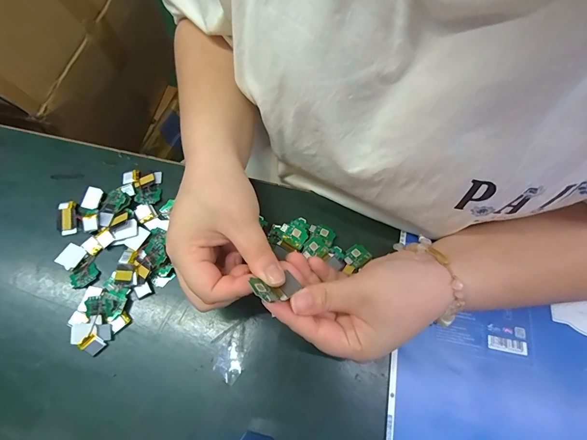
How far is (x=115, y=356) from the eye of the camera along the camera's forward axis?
279 millimetres

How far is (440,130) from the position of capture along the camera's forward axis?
197 millimetres

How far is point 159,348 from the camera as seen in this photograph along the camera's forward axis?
28.1 cm

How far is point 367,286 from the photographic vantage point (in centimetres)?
22.5

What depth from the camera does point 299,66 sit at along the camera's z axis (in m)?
0.221

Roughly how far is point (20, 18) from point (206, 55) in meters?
0.300

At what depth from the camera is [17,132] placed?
372 millimetres

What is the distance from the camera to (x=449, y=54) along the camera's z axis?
19.1 centimetres

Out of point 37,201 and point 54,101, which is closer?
point 37,201

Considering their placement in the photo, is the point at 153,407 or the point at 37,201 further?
the point at 37,201

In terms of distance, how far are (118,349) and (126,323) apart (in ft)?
0.069

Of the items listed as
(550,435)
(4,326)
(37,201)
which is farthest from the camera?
(37,201)

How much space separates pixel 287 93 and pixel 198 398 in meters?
0.253

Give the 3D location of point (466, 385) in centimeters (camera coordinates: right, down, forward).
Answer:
(14.5, 13.9, 27.2)

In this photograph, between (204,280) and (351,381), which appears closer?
(204,280)

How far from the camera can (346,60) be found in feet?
0.679

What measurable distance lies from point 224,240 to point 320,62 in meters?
0.138

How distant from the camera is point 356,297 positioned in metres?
0.224

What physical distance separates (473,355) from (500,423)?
0.168 feet

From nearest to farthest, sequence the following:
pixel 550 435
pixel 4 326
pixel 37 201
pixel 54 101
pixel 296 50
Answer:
pixel 296 50 < pixel 550 435 < pixel 4 326 < pixel 37 201 < pixel 54 101

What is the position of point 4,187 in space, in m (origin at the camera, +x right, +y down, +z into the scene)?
(-0.308, -0.035, 0.345)

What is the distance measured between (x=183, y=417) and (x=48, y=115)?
418 millimetres

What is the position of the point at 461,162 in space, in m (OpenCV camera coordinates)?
(0.105, -0.036, 0.203)
